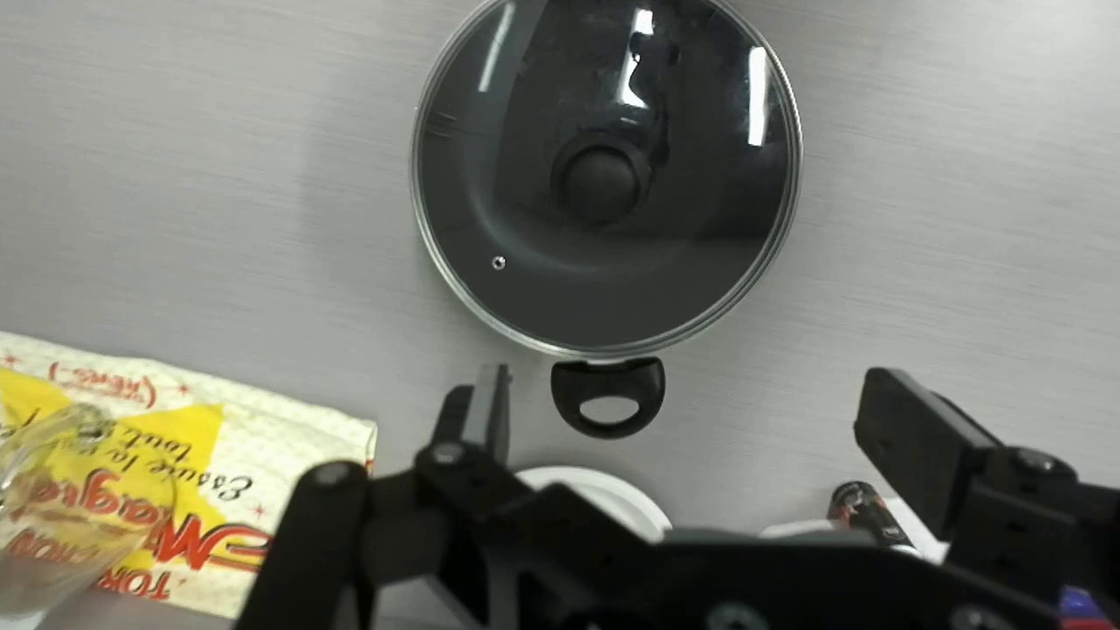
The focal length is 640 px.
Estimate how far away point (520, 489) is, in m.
0.104
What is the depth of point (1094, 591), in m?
0.115
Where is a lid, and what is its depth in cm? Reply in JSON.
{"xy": [605, 262], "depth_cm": 47.1}
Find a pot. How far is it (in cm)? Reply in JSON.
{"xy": [571, 389], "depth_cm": 47.2}
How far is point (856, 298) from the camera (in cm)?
54.7
